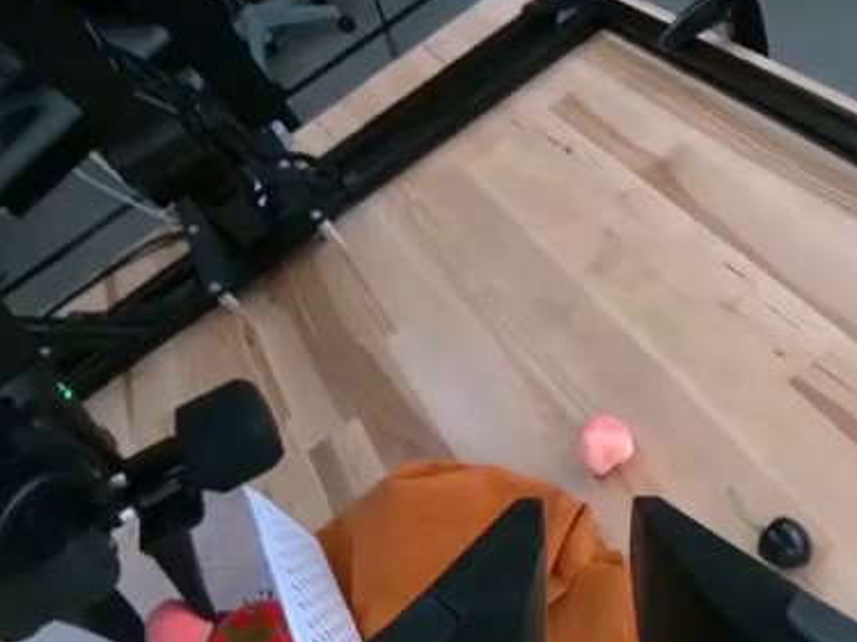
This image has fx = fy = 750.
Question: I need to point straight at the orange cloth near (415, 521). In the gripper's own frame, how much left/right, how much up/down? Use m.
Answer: Move the gripper 0.072 metres left and 0.154 metres down.

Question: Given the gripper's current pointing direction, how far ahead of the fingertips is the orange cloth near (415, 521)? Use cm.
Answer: Approximately 26.8 centimetres.

